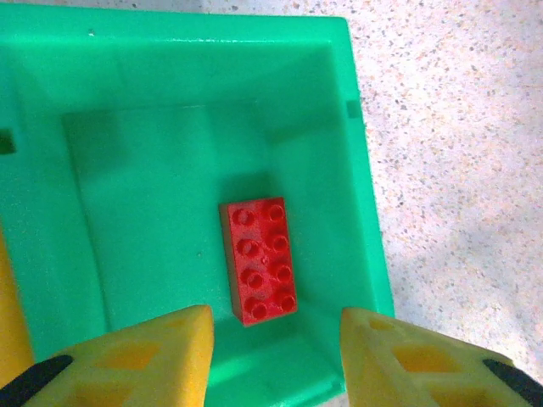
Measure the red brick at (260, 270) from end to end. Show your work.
Actual size ≈ 6.3 cm
Endpoints: (251, 200), (267, 319)
Size in the image = √((267 − 251)² + (319 − 200)²) = 120 px
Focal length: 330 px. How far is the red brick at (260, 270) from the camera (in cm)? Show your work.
Depth = focal length × actual size / size in the image = 330 × 6.3 / 120 = 17.3 cm
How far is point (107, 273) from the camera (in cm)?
16.2
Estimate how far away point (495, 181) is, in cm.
27.6
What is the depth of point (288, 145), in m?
0.17
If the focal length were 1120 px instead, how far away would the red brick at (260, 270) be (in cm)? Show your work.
Depth = focal length × actual size / size in the image = 1120 × 6.3 / 120 = 58.8 cm
